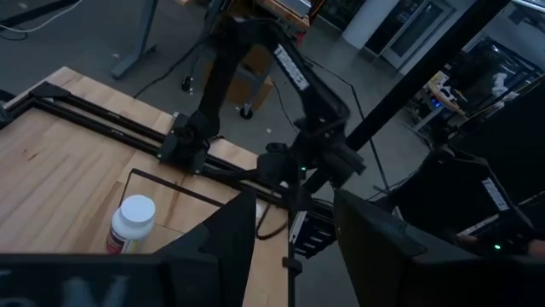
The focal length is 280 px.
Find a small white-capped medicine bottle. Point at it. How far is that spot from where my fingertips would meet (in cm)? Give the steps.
Where the fingertips would meet: pixel (299, 204), depth ≈ 11.0 cm
Small white-capped medicine bottle: pixel (133, 220), depth ≈ 42.6 cm
Forward = object depth - fingertip depth = 42.6 - 11.0 = 31.6 cm
Right of the fingertips ≈ -22.9 cm
Down from the fingertips ≈ 8.1 cm
Total distance = sqrt(forward^2 + right^2 + down^2) = sqrt(31.6^2 + (-22.9)^2 + 8.1^2) = 39.9 cm
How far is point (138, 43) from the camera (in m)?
2.307
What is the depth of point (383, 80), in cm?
604.9
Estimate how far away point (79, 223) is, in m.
0.546
